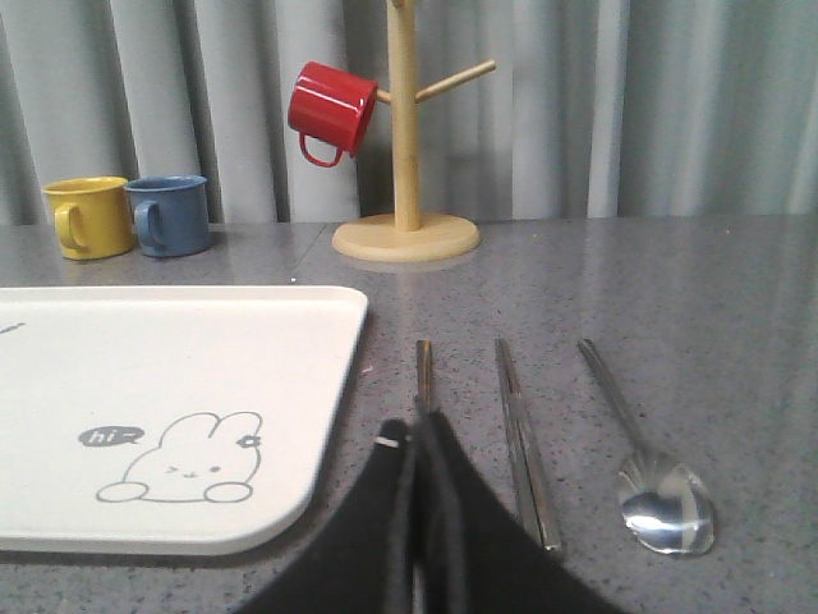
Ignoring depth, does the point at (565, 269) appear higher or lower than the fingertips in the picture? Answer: higher
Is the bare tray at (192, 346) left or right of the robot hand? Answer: left
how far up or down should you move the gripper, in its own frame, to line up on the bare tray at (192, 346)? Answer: 0.108 m down
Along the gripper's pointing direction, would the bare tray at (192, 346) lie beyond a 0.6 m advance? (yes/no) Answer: no
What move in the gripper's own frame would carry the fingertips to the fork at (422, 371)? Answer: 0.006 m right, 0.103 m down and 0.233 m forward
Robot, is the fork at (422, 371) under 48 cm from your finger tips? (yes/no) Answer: yes
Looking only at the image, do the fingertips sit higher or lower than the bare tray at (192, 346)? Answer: lower
